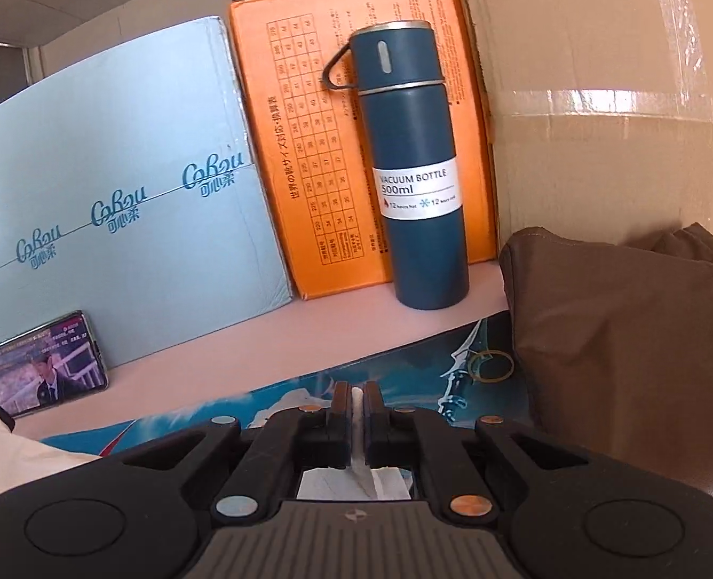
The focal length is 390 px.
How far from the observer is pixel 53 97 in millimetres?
228

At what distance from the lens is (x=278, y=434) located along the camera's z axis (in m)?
0.082

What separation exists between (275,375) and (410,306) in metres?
0.129

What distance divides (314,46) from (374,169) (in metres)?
0.122

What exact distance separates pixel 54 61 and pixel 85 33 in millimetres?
421

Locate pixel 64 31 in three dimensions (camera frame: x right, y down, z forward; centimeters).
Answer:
(-278.0, -248.7, 240.6)

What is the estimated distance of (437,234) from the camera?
0.305m

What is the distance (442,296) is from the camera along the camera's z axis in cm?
33.1

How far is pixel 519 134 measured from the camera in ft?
0.975

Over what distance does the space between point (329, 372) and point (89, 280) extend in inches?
9.26

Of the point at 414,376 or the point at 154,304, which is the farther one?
the point at 154,304

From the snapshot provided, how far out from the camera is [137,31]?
257.3 cm

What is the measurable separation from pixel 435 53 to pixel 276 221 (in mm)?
201

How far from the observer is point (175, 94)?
272mm

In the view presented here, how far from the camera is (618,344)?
0.174m

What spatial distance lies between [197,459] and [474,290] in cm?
31.7

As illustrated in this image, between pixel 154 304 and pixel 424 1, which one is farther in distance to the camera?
pixel 154 304

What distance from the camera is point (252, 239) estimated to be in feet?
1.148

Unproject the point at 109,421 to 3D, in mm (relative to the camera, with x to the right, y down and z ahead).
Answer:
(-207, 110, 273)

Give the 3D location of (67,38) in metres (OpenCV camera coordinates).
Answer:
(-2.716, -2.391, 2.421)

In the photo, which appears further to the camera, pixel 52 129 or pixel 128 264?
pixel 128 264
